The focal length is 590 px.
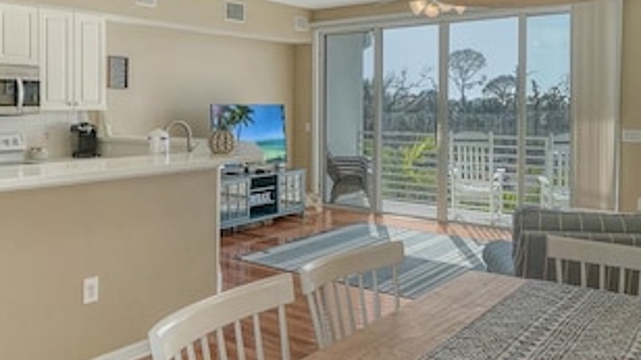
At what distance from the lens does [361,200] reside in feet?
24.6

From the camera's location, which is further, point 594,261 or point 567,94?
point 567,94

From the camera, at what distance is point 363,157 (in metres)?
7.44

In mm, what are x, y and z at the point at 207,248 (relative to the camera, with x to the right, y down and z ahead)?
(-685, 397, 3574)

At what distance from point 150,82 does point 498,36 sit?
3.72m

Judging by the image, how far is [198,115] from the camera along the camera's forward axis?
6.58 m

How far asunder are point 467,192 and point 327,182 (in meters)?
1.83

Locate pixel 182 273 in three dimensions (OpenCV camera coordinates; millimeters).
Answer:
(-797, 522, 3425)

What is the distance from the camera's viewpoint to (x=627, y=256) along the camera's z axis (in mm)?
2059

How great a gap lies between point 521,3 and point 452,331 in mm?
989

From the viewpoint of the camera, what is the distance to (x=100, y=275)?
2992 millimetres

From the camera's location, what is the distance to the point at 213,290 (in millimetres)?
3596

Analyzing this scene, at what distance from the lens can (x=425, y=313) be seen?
1791mm

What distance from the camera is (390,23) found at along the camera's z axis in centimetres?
705

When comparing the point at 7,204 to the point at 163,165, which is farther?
the point at 163,165

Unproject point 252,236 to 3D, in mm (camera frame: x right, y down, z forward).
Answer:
(-706, 552, 6136)

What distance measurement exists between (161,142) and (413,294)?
2021mm

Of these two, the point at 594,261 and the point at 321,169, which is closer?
the point at 594,261

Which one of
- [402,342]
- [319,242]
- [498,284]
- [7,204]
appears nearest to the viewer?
[402,342]

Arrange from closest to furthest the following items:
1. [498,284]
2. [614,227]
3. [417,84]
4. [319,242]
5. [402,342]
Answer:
[402,342] → [498,284] → [614,227] → [319,242] → [417,84]

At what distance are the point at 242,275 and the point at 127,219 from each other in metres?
1.79

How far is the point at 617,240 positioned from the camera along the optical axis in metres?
2.99

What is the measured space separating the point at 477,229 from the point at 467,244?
740 mm
